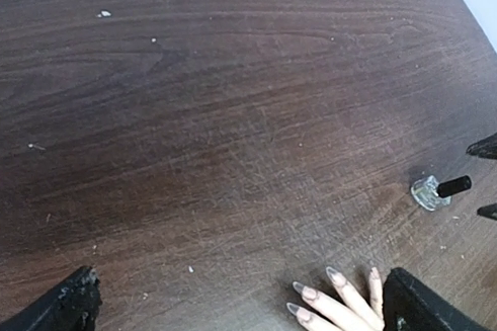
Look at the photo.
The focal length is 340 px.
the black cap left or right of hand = right
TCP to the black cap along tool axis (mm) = 173
